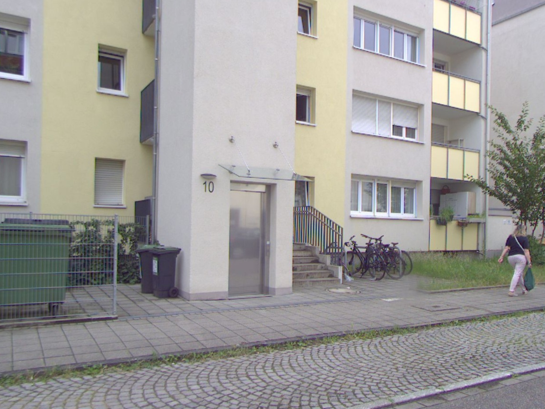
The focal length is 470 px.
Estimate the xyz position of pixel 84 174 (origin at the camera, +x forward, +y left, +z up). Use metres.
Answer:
(11.73, 4.65, 0.69)

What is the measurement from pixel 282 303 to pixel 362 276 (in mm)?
3509

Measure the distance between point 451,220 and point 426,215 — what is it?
145cm

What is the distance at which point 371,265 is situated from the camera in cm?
1246

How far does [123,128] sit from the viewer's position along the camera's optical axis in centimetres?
1222

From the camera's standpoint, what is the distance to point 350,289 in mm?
10195

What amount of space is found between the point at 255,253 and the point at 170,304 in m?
2.43

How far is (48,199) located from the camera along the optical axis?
11.3m

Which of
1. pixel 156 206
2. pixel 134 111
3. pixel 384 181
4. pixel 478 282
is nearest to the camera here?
pixel 156 206

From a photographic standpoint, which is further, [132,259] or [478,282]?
[478,282]

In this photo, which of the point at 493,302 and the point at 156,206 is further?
the point at 156,206

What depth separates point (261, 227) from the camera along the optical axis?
997 cm

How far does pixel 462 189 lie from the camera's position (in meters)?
19.2

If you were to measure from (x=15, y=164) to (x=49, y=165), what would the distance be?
82 centimetres

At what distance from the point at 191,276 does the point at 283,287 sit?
205 cm

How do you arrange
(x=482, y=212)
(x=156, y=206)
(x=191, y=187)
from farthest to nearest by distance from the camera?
(x=482, y=212), (x=156, y=206), (x=191, y=187)

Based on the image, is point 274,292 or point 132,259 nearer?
point 274,292

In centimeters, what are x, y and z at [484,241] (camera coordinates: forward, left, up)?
(1947, -897, -152)

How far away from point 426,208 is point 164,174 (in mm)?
11370

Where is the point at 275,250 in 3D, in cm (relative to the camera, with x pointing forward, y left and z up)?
(977, -7, -94)

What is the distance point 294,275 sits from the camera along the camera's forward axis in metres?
11.1

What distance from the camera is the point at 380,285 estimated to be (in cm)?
1088

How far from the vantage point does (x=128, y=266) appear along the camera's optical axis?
10.6m
